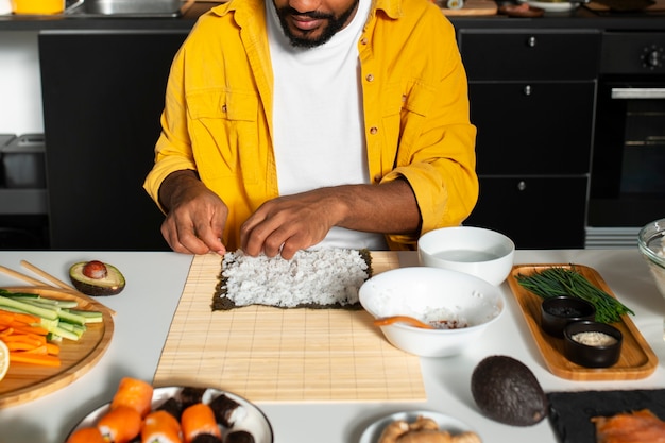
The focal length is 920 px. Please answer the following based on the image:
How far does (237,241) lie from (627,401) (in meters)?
1.11

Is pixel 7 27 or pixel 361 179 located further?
pixel 7 27

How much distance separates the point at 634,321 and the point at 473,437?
51 cm

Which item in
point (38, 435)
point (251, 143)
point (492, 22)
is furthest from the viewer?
point (492, 22)

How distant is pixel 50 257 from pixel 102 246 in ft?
5.28

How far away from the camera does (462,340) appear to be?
1.37 metres

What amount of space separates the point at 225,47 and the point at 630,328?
1.09 m

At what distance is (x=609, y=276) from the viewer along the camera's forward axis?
169cm

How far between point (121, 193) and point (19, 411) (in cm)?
209

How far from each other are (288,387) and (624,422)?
46 centimetres

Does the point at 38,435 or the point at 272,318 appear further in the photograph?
the point at 272,318

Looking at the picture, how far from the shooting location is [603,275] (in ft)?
5.55

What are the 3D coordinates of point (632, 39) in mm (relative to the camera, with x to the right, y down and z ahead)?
(1019, -617, 3129)

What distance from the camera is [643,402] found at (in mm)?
1264

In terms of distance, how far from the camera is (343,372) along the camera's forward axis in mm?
1345

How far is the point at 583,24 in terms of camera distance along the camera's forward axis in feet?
10.2

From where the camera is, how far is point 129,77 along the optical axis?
3.18 meters

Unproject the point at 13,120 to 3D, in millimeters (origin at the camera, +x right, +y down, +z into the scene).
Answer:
(-1256, -397, 3625)

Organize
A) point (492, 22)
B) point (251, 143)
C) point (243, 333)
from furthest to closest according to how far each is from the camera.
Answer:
point (492, 22), point (251, 143), point (243, 333)

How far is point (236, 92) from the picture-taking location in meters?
2.08

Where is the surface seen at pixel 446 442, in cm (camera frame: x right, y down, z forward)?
(14, 27, 111)

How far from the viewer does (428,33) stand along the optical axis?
205 centimetres

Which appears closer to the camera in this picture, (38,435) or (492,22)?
(38,435)
